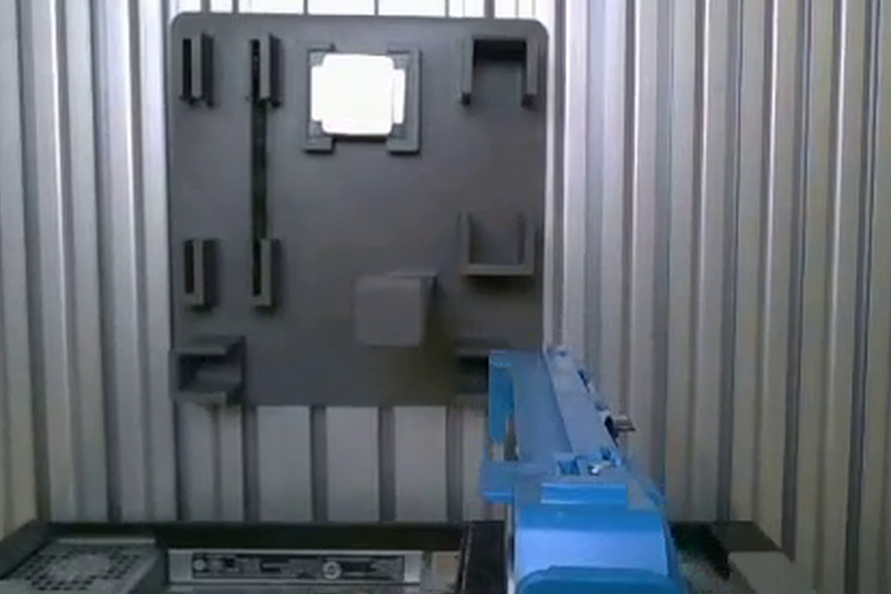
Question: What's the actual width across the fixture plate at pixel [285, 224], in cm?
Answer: Best guess: 20.7 centimeters.

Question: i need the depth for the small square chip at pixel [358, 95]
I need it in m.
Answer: It's roughly 0.461 meters from the lens.

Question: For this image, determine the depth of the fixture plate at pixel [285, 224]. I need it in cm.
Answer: It's roughly 47.2 centimeters from the lens.

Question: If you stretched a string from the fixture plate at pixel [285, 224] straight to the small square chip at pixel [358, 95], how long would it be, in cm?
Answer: About 8.2 centimeters.

